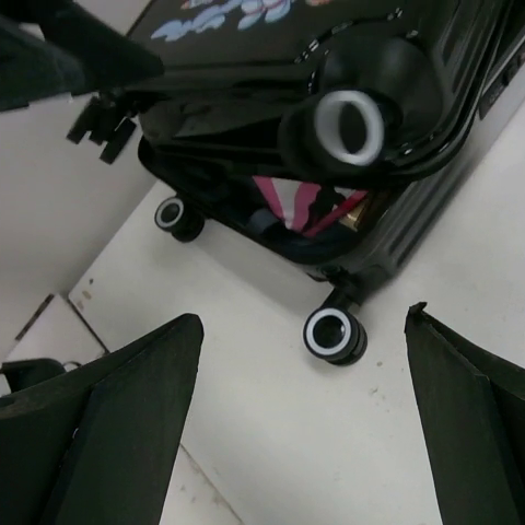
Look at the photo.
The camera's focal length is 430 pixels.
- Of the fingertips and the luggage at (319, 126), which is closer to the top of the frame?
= the luggage at (319, 126)
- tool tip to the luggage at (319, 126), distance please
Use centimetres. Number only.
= 16.7
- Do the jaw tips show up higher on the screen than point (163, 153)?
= no
